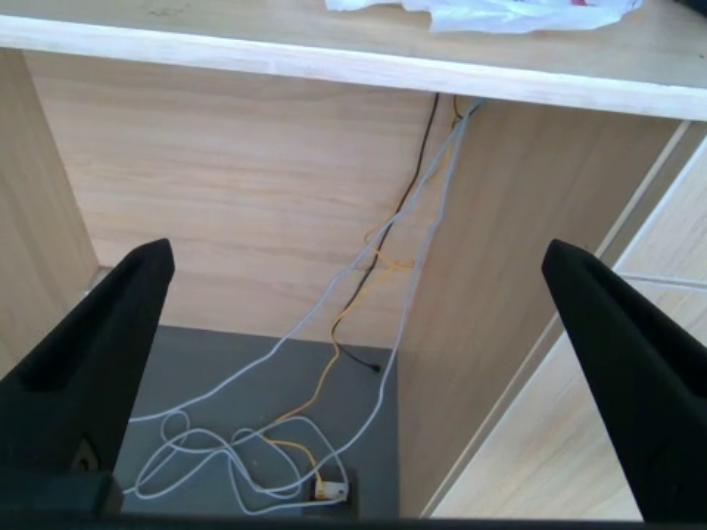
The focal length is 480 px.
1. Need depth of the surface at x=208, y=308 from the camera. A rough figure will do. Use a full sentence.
The distance between the lens and the surface at x=208, y=308 is 122 cm.
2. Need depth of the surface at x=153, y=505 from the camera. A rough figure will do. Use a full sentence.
The distance between the lens and the surface at x=153, y=505 is 100 cm.
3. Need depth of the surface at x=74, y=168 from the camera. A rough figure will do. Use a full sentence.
The distance between the lens and the surface at x=74, y=168 is 95 cm.
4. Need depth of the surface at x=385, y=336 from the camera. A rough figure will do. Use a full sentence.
The distance between the lens and the surface at x=385, y=336 is 123 cm.
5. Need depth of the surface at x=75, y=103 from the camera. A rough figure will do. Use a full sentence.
The distance between the lens and the surface at x=75, y=103 is 85 cm.
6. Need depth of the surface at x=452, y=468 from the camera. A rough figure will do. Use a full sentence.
The distance between the lens and the surface at x=452, y=468 is 70 cm.
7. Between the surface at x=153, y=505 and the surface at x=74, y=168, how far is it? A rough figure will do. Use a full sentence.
The actual distance between the surface at x=74, y=168 and the surface at x=153, y=505 is close to 72 cm.
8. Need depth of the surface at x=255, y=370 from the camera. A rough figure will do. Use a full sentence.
From the look of it, the surface at x=255, y=370 is 120 cm from the camera.
